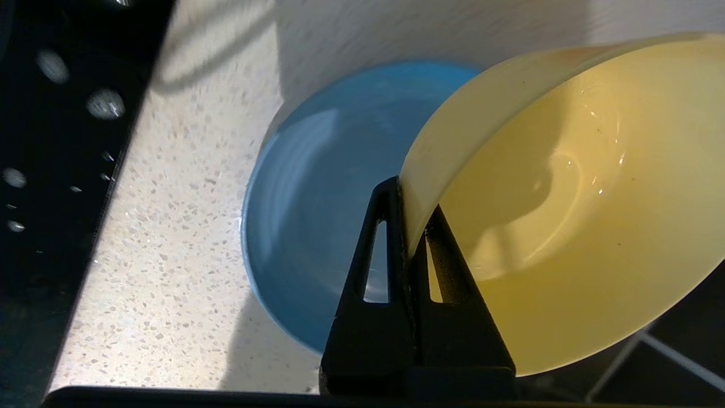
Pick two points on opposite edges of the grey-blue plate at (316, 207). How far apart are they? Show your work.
True size ≈ 16.7 cm
Edges: (262, 305), (398, 62)
Size in the image = √((398 − 262)² + (305 − 62)²) = 278 px
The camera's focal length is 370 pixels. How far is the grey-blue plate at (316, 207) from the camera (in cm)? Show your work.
Distance from the camera = focal length × true size / size in the image = 370 × 16.7 / 278 = 22.2 cm
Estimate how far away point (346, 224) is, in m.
0.240
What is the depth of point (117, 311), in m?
0.241
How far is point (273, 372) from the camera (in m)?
0.279
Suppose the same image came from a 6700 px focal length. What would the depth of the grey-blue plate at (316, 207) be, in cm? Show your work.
Distance from the camera = focal length × true size / size in the image = 6700 × 16.7 / 278 = 402.5 cm
